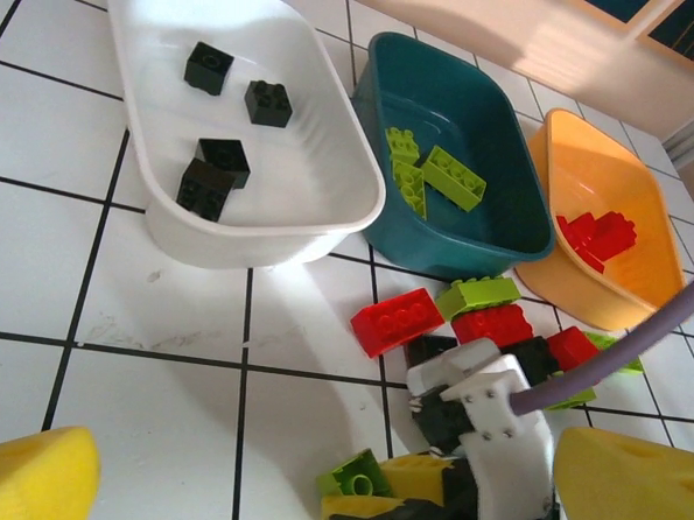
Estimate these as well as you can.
Right or left: which way to slide the gripper toward the oblong lime green brick at pixel x=446, y=174?
right
Please state the horizontal and vertical adjustment that aligns the gripper's axis with the black studded plastic brick at pixel x=208, y=64. [m] Round it.
left 0.09 metres, up 0.07 metres
How much more must the gripper move forward for its fingers to be level with the oblong lime green brick at pixel x=446, y=174 in m? Round it.
0.36 metres
